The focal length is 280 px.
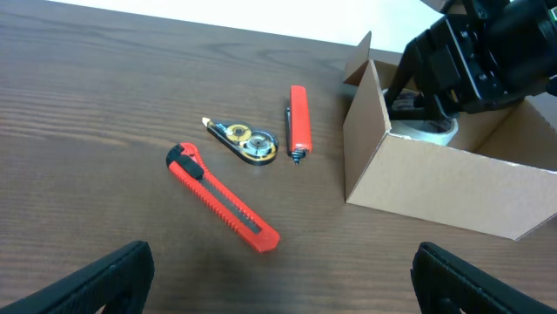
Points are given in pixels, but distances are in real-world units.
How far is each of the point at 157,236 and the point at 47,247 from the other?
0.255ft

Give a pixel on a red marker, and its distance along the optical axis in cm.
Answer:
(299,122), 32.2 cm

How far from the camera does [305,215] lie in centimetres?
27.7

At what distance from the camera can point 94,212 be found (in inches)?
9.40

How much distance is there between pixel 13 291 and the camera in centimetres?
18.9

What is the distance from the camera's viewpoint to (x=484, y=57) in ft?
0.634

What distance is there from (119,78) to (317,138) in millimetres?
277

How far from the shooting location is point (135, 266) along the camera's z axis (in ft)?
0.283

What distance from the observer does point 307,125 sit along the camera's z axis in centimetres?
32.2

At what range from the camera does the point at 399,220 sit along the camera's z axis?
0.292 m

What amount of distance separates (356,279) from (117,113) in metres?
0.311

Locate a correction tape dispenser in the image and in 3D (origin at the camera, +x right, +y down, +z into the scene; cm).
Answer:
(244, 139), at (-4.2, -2.1, 32.0)

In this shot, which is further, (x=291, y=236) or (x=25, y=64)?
(x=25, y=64)

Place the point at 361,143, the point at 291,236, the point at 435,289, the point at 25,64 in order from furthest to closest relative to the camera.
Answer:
the point at 25,64 → the point at 361,143 → the point at 291,236 → the point at 435,289

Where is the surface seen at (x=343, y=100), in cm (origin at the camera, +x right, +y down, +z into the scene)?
(9.7, -8.9, 44.1)

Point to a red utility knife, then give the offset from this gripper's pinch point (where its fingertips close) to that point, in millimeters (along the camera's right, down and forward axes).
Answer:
(221, 198), offset (-54, 4, 166)

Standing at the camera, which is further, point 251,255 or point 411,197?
point 411,197

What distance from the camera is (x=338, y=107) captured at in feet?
1.393

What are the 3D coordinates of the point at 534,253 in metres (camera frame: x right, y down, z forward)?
(0.267, 0.101, 0.295)

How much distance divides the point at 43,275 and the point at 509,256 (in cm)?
41.2
